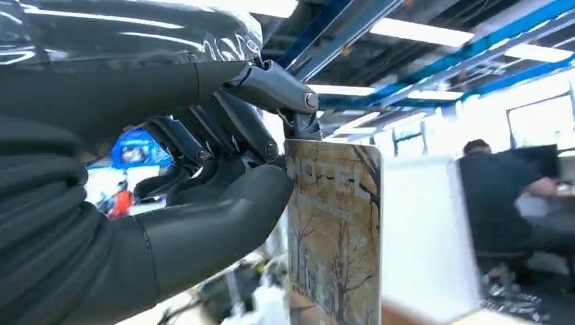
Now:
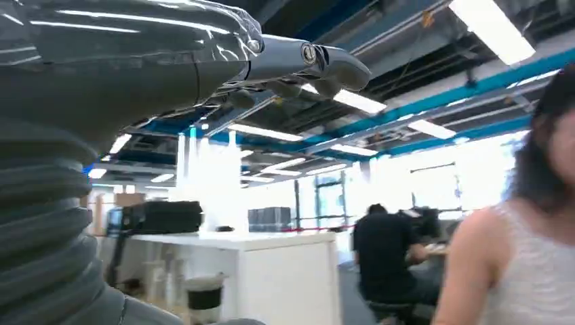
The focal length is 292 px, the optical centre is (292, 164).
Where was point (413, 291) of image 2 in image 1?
[529, 238]
